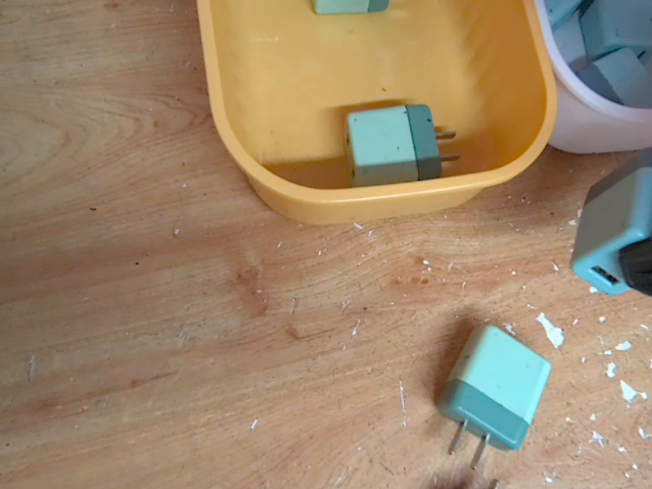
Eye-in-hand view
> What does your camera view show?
Green two-prong plug adapters are on a wooden surface and in a yellow container, with a white container of more blocky items at the upper right and white flakes scattered around.
> What's the camera's distance to the surface at (178, 456)? [cm]
25 centimetres.
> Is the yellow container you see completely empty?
No, there are green plug adapters inside it.
> Tell me how far into the scene the surface at (196, 419) sits, measured from the camera. [cm]
26 centimetres or so.
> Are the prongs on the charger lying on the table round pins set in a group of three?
No, it has two flat prongs.
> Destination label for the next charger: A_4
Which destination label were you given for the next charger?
A_4
> Does the yellow tray at (436, 54) fall at a range of less than 15 centimetres from the camera? Yes or no?
No.
